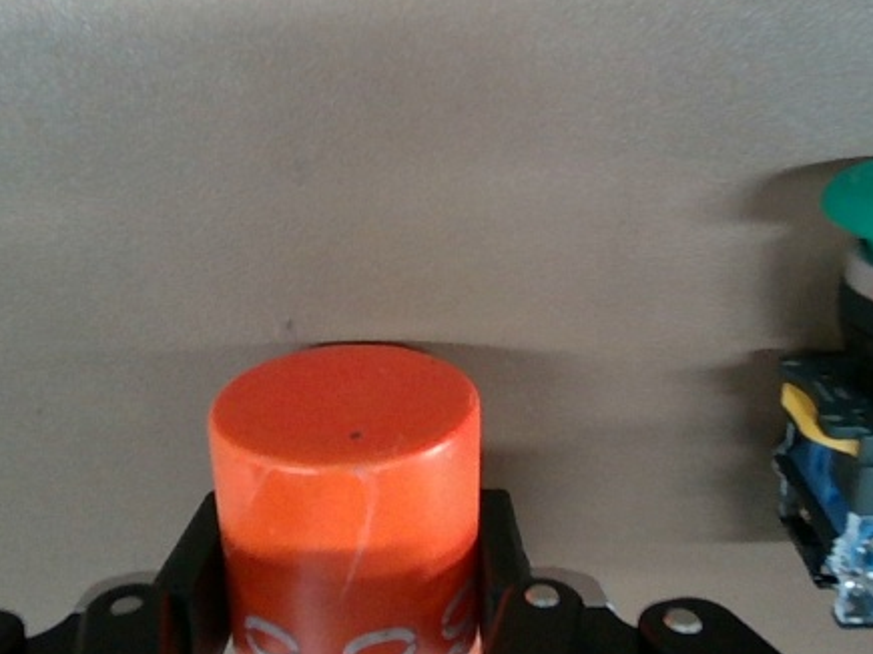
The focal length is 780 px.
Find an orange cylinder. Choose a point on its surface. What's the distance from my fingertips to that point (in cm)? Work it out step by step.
Where the fingertips would meet: at (359, 533), depth ≈ 16.4 cm
Orange cylinder: at (346, 446), depth ≈ 11.4 cm
Forward = object depth − fingertip depth = 11.4 − 16.4 = -5.0 cm
Right of the fingertips ≈ 0.1 cm
Down from the fingertips ≈ -3.2 cm
Distance = √(forward² + right² + down²) = √((-5.0)² + 0.1² + (-3.2)²) = 5.9 cm
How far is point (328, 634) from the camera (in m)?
0.117
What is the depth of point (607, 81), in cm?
13.6
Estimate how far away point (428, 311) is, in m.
0.151
